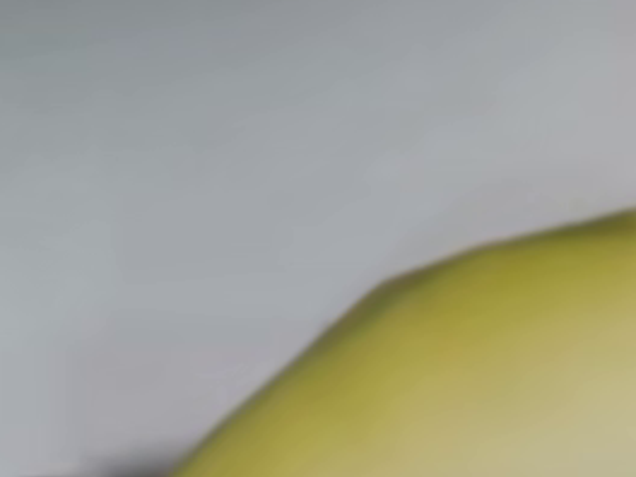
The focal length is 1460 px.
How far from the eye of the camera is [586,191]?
0.142 meters

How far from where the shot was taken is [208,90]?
137mm

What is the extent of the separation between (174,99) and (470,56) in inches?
1.10

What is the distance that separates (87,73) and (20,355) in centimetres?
2.8

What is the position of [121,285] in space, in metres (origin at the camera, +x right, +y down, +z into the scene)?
(-0.019, 0.004, 0.142)

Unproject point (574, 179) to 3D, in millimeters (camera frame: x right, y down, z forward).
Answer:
(25, -6, 142)

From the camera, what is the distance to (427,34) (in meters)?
0.136

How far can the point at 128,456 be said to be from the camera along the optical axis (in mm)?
148

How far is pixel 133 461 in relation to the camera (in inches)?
5.83

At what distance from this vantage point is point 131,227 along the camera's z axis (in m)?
0.141

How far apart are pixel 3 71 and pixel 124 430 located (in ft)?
0.122

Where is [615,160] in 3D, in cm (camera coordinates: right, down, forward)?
(2.9, -0.8, 14.1)

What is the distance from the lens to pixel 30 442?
0.147 metres

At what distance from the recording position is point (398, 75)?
5.39 inches

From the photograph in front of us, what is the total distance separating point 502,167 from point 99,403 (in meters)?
0.045

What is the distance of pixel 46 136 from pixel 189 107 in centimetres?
1.3

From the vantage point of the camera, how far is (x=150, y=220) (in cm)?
14.1
